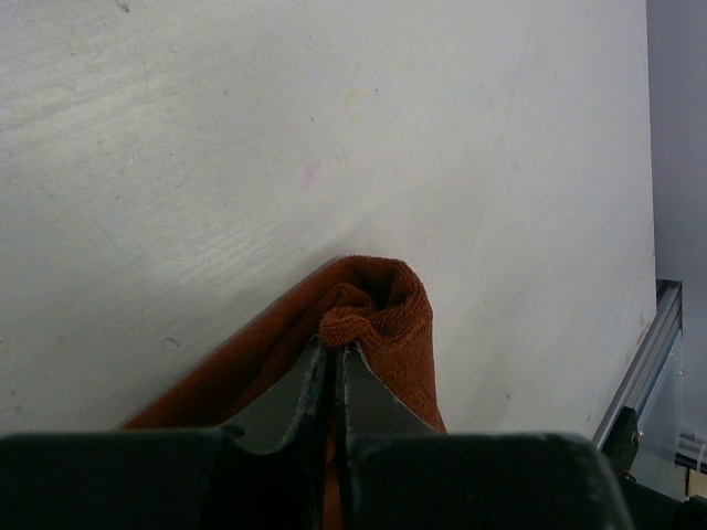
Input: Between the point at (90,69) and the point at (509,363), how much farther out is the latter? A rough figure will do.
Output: 7 in
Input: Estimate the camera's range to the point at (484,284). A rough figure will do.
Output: 10 in
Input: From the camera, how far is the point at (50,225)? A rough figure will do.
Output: 4 in
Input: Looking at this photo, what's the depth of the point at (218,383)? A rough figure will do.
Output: 6 in
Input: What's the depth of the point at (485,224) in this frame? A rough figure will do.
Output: 9 in
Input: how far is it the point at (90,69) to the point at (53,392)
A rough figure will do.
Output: 3 in
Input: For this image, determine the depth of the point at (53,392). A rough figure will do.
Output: 4 in
